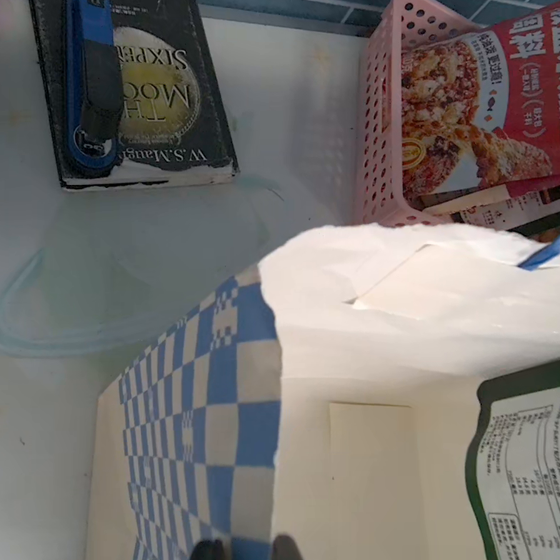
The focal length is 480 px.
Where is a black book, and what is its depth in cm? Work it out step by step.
Location: (176, 148)
Edges: (42, 75), (207, 47)
Apparent span = sqrt((207 - 42)**2 + (75 - 47)**2) = 167 px
Physical span ~ 15.0 cm
Depth = focal length * physical span / apparent span = 480 * 15.0 / 167 = 43.1 cm
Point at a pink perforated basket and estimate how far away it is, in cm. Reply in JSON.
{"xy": [414, 23], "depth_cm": 51.9}
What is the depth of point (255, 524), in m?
0.083
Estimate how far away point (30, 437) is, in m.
0.319
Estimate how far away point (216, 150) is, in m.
0.420
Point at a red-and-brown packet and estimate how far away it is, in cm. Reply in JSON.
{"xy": [514, 94], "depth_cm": 43.1}
